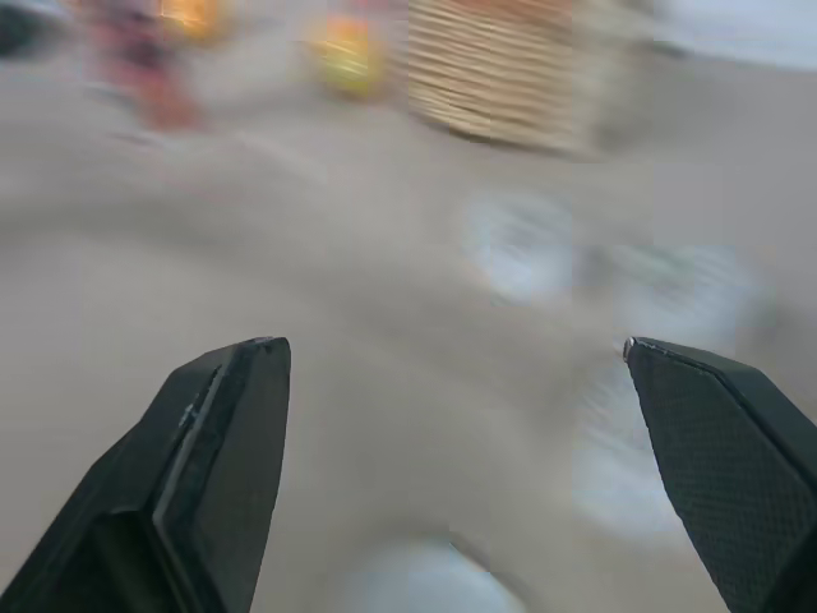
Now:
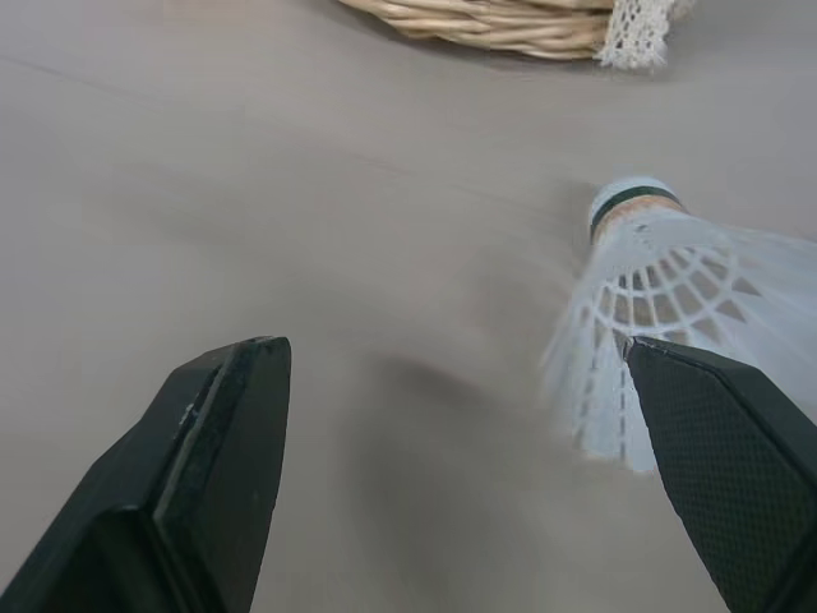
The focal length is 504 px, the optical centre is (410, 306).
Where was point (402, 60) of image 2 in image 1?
[485, 147]
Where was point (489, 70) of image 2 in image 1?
[530, 155]
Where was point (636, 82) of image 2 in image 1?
[612, 166]
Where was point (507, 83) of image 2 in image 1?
[538, 162]
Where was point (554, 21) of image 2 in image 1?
[561, 133]
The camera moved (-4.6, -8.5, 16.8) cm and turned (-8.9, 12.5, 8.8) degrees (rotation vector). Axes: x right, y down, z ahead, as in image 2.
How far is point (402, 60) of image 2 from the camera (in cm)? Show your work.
Same point in image 1: (485, 147)
Lens distortion: small
With the camera's turn undone = (485, 147) rotated by (8.9, -12.5, -8.8) degrees = (343, 55)
Shift in x = 343 - 402 = -59 px
Pixels from centre = 343 - 410 = -67 px
Depth = (focal length * move right - pixels from centre * move ahead) / shift = (504 * (-4.6) - (-67) * 16.8) / (-59) = (-2318.4 - (-1125.6)) / (-59) = -1192.8 / (-59) = 20.2 cm
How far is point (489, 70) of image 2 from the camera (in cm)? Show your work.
Same point in image 1: (530, 155)
Lens distortion: small
With the camera's turn undone = (530, 155) rotated by (8.9, -12.5, -8.8) degrees = (391, 60)
Shift in x = 391 - 489 = -98 px
Pixels from centre = 391 - 410 = -19 px
Depth = (focal length * move right - pixels from centre * move ahead) / shift = (504 * (-4.6) - (-19) * 16.8) / (-98) = (-2318.4 - (-319.2)) / (-98) = -1999.2 / (-98) = 20.4 cm
